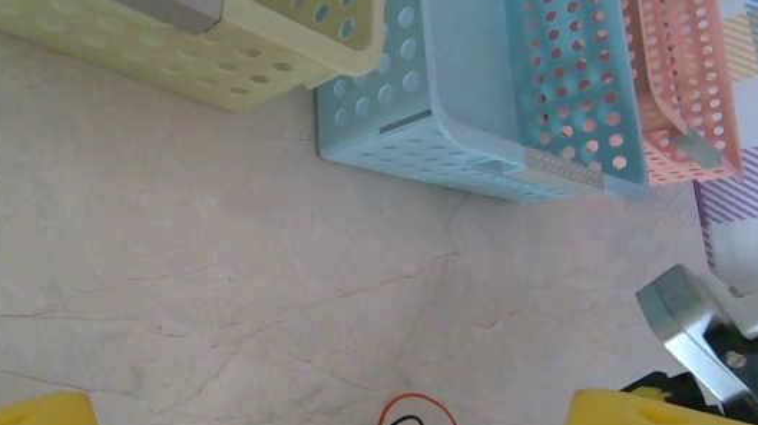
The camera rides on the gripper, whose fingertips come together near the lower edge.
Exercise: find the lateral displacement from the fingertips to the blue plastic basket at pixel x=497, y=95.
right: 12.4 cm
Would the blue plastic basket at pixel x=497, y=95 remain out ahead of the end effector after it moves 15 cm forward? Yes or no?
yes
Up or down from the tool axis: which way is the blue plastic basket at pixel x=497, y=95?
down
